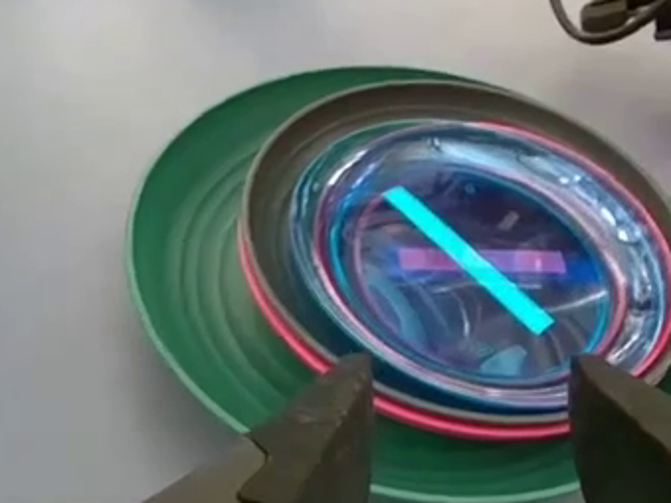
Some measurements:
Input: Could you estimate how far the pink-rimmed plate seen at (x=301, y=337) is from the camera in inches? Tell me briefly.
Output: Around 9 inches.
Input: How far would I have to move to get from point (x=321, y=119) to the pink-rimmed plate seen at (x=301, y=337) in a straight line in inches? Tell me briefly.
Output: I get 5 inches.
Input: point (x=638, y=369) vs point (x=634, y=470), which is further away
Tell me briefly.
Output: That's point (x=638, y=369).
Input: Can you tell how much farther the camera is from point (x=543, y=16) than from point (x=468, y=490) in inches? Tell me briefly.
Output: 12 inches farther.
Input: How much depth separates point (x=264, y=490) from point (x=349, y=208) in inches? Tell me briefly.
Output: Looks like 9 inches.
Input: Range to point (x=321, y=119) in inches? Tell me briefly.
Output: Point (x=321, y=119) sits about 12 inches away.
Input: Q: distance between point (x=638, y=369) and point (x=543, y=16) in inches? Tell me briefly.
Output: Approximately 15 inches.
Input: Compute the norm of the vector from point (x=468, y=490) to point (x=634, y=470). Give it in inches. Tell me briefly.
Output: Just about 6 inches.
